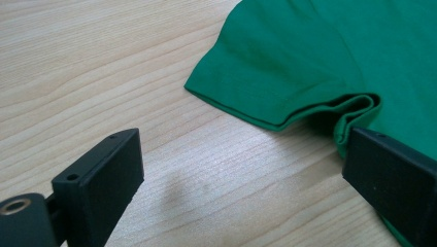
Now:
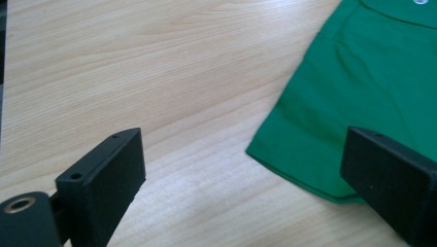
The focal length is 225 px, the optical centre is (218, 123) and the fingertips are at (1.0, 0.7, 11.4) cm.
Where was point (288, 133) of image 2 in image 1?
[229, 66]
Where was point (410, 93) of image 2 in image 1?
[357, 27]
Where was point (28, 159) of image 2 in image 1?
out of view
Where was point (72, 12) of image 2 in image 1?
out of view
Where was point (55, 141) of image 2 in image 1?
out of view
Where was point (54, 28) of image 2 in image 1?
out of view
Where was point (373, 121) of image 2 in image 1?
[318, 51]
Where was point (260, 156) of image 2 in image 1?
[199, 90]
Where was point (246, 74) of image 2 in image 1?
[191, 17]
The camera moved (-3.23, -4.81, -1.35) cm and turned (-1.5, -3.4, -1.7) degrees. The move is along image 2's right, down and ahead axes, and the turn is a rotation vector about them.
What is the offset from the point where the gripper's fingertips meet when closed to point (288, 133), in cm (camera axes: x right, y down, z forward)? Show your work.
Same point in image 1: (229, 66)
Lens distortion: small
Without the rotation = (229, 66) rotated by (1.5, 3.4, 1.7) degrees = (244, 60)
Disparity in y = 60 - 133 = -73 px
Pixels from centre = 60 - 123 = -63 px
Depth = (focal length × move down - pixels from centre × move ahead) / disparity = (225 × (-4.81) - (-63) × (-1.35)) / (-73) = (-1082.25 - 85.05) / (-73) = -1167.3 / (-73) = 16.0 cm
Right of the camera = (x - centre x) × depth / focal length = (288 - 218) × 16.0 / 225 = 5.0 cm
Down from the camera = (y - centre y) × depth / focal length = (133 - 123) × 16.0 / 225 = 0.7 cm
From the fingertips = (right, down, depth) - fingertips = (5.0, 0.7, 16.0) - (1.0, 0.7, 11.4) = (4.0, 0.0, 4.6) cm
Between the fingers? no
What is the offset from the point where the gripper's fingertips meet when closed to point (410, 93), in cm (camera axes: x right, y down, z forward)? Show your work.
Same point in image 1: (357, 27)
Lens distortion: small
Without the rotation = (357, 27) rotated by (1.5, 3.4, 1.7) degrees = (381, 20)
Disparity in y = 20 - 93 = -73 px
Pixels from centre = 20 - 123 = -103 px
Depth = (focal length × move down - pixels from centre × move ahead) / disparity = (225 × (-4.81) - (-103) × (-1.35)) / (-73) = (-1082.25 - 139.05) / (-73) = -1221.3 / (-73) = 16.7 cm
Right of the camera ≈ 14.4 cm
Down from the camera ≈ -2.3 cm
From the fingertips = (right, down, depth) - fingertips = (14.4, -2.3, 16.7) - (1.0, 0.7, 11.4) = (13.4, -3.0, 5.3) cm
Between the fingers? no
